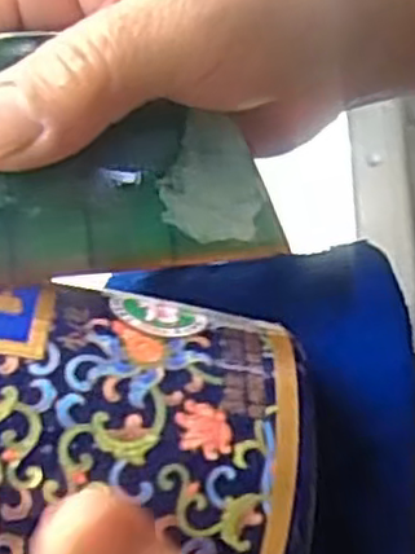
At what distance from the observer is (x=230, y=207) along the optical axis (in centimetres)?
21.4

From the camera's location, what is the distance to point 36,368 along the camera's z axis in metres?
0.173

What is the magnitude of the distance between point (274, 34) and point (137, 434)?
0.313ft

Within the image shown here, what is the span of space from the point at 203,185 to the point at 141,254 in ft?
0.078

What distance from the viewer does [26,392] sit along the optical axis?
0.557 ft

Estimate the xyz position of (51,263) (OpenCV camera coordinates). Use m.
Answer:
(-0.034, -0.003, 0.193)

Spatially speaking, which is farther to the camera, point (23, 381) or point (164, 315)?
point (164, 315)

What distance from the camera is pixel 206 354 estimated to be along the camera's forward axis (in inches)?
7.31

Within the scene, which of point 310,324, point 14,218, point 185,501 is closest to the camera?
point 185,501

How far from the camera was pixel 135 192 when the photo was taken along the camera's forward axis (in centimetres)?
20.3

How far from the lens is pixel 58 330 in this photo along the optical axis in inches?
7.12

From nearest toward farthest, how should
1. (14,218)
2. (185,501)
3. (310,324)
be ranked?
(185,501) < (14,218) < (310,324)

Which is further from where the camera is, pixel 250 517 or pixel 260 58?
pixel 260 58

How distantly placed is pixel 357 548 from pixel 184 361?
0.078m

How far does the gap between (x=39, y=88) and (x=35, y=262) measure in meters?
0.037

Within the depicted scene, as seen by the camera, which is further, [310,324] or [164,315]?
[310,324]

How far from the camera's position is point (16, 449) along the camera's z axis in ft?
0.542

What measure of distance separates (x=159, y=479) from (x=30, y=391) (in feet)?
0.099

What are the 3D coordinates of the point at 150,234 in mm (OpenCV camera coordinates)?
(-13, -10, 204)

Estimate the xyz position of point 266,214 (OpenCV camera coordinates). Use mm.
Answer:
(15, -16, 219)

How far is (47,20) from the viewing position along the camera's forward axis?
20.4cm

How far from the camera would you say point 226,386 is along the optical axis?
0.181 metres

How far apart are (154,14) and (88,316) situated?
6.6 cm
